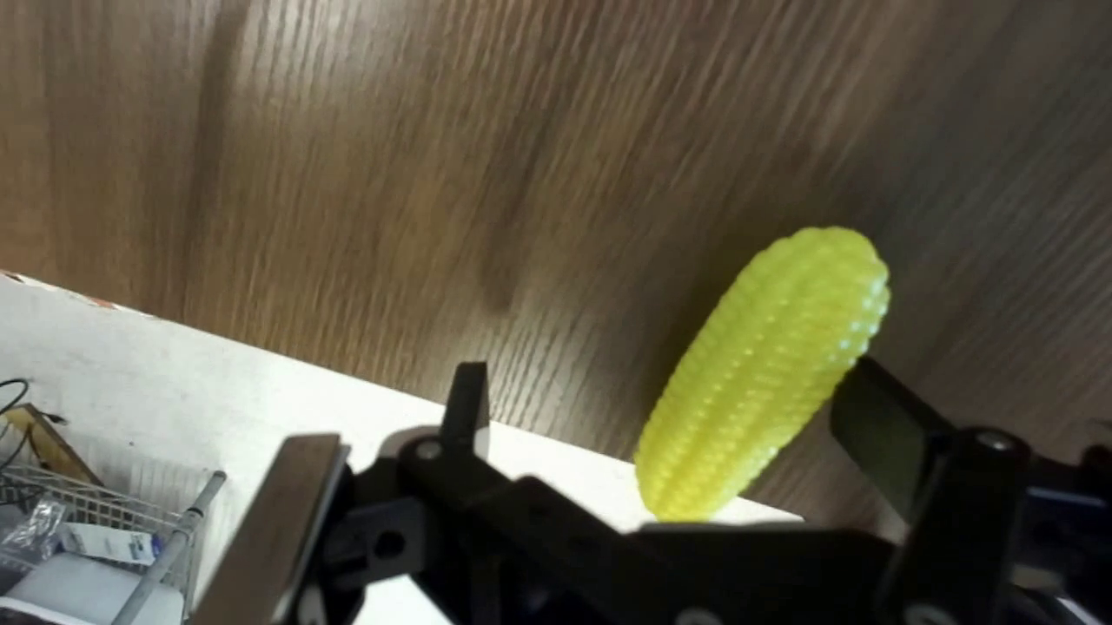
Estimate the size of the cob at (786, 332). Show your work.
Physical size ≈ 8.7 cm
Endpoints: (649, 510), (862, 235)
Size in the image = √((862 - 649)² + (510 - 235)²) = 348 px
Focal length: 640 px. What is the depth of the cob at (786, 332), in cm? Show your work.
Depth = focal length · physical size / size in the image = 640 · 8.7 / 348 = 16.0 cm
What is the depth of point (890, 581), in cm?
7.5
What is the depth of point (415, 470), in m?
0.108
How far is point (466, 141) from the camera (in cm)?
15.0
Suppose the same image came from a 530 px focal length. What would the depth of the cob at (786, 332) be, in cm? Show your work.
Depth = focal length · physical size / size in the image = 530 · 8.7 / 348 = 13.2 cm
